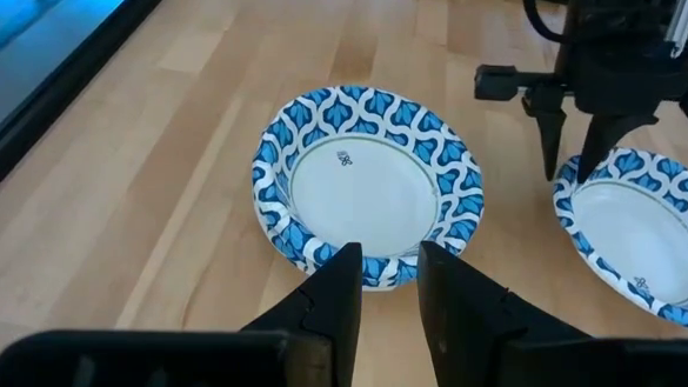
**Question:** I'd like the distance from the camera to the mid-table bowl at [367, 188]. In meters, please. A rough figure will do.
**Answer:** ~0.35 meters

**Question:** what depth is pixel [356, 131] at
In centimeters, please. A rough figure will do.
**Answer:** ~37 centimeters

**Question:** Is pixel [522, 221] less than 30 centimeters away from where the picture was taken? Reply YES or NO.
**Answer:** NO

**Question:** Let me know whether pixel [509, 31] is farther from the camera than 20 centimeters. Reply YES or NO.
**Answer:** YES

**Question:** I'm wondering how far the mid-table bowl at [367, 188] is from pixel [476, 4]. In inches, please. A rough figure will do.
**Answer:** ~17 inches

